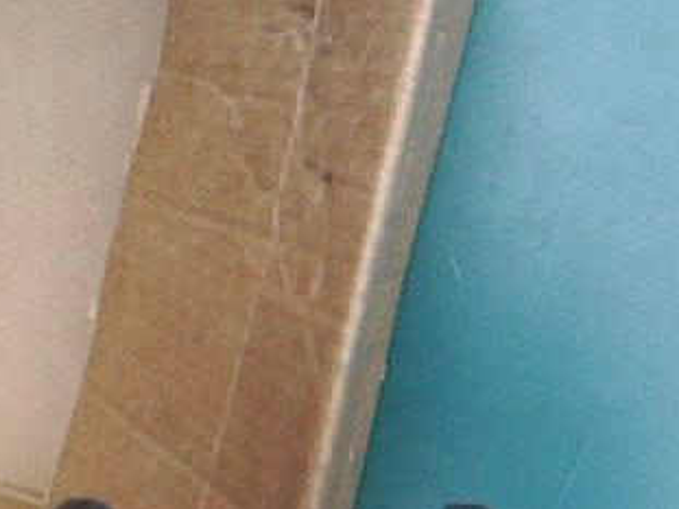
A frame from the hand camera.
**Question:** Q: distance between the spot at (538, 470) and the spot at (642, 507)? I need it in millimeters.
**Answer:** 26 mm

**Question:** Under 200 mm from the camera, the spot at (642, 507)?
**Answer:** no

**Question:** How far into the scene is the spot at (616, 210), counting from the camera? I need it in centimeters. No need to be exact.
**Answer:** 28 cm

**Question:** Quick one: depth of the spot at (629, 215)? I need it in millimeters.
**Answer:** 278 mm

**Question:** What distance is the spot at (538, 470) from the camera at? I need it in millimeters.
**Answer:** 277 mm

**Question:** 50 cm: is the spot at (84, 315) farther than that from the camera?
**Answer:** no

